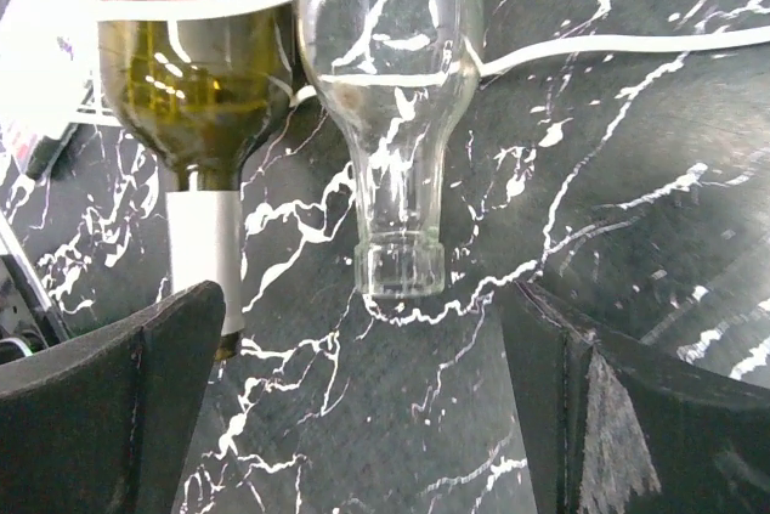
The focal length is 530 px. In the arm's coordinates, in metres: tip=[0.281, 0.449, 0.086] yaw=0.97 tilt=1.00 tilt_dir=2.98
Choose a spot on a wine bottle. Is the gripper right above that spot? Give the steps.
Wine bottle: at (194, 74)
Going straight down, the gripper lands at: (409, 285)
Error right in the image ≈ -0.073 m
Error up in the image ≈ 0.073 m
Image right, in the arm's axes = (cos(yaw), sin(yaw)) = (cos(0.97), sin(0.97)) = (0.565, 0.825)
Image up, in the arm's axes = (-sin(yaw), cos(yaw)) = (-0.825, 0.565)
Move = error right · image right + error up · image up = -0.073 · (0.565, 0.825) + 0.073 · (-0.825, 0.565) = (-0.101, -0.019) m
Target = tip + move = (0.281, 0.449) + (-0.101, -0.019) = (0.180, 0.430) m
Distance to move = √((-0.101)² + (-0.019)²) = 0.103 m
Lined up (within 0.02 m)? 0.103 ≥ 0.02, so no
